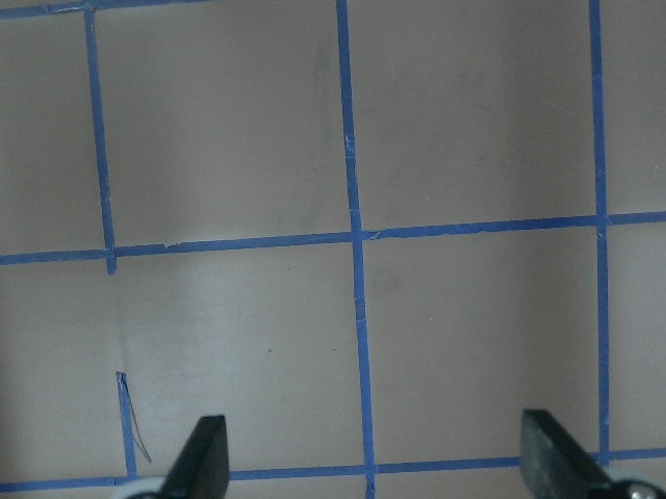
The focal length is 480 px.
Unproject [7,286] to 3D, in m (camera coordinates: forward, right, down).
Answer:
(0.486, -0.330, 0.037)

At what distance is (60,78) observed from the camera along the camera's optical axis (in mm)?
467

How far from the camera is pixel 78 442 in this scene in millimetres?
498

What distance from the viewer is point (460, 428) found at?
0.488 meters

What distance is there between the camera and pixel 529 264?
18.60 inches

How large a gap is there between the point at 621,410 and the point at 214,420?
48.2 cm

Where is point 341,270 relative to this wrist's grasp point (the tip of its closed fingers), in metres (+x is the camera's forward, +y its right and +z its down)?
(0.317, -0.005, -0.037)

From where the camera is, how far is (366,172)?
468mm

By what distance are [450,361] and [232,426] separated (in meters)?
0.230

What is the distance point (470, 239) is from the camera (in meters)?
0.472

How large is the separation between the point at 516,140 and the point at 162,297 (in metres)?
0.378

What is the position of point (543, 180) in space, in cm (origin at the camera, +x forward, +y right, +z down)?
(46.5, 20.0, -6.7)

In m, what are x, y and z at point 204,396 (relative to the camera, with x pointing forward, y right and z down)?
(0.491, -0.133, 0.149)

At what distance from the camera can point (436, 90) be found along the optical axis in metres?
0.460

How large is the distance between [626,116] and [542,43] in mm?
107

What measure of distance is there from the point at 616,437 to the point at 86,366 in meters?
0.540

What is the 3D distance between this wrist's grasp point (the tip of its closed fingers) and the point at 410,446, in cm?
36.5

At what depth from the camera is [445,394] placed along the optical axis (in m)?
0.485

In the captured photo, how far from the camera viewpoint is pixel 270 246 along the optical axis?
1.564ft

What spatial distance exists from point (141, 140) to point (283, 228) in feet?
0.532

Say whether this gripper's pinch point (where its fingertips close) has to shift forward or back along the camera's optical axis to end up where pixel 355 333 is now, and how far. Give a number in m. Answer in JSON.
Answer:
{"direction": "forward", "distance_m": 0.322}

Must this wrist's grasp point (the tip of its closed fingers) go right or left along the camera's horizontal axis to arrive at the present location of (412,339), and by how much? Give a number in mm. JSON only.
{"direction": "right", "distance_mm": 65}
